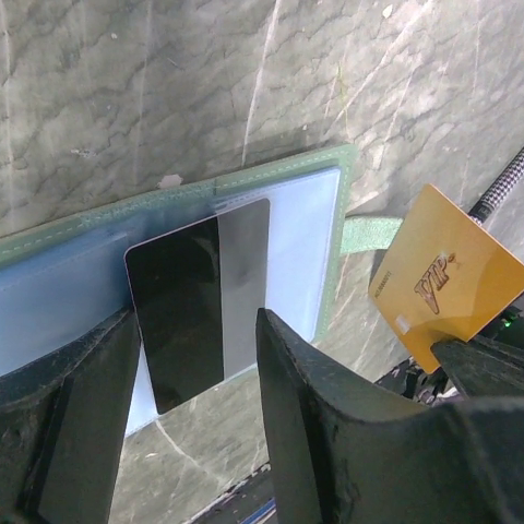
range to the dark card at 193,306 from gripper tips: 1.1 cm
